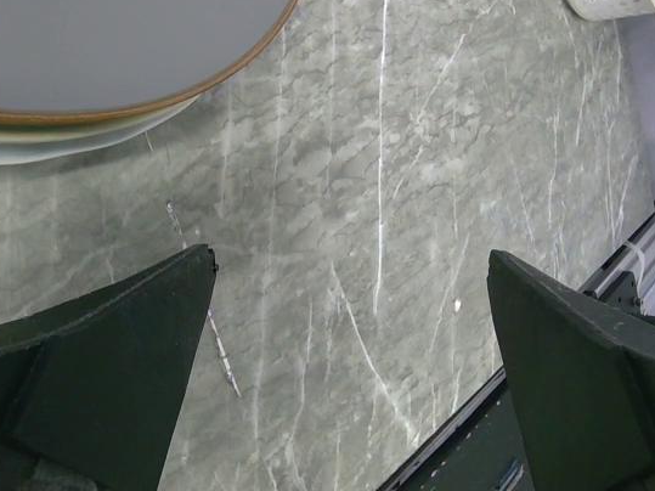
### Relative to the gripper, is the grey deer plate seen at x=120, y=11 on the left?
Yes.

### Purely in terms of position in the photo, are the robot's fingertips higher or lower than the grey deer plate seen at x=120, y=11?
Lower.

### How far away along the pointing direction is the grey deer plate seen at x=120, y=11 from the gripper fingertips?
Approx. 2.1 inches.

